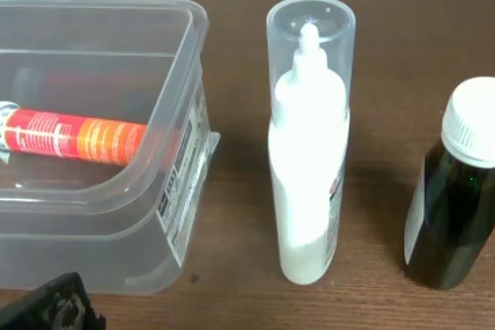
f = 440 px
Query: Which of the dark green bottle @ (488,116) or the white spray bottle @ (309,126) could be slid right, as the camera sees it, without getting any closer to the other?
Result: the dark green bottle
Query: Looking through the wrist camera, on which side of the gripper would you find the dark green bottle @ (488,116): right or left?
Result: right
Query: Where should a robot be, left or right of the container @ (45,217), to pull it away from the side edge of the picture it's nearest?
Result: right
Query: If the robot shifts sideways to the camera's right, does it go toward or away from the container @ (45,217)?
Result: away from
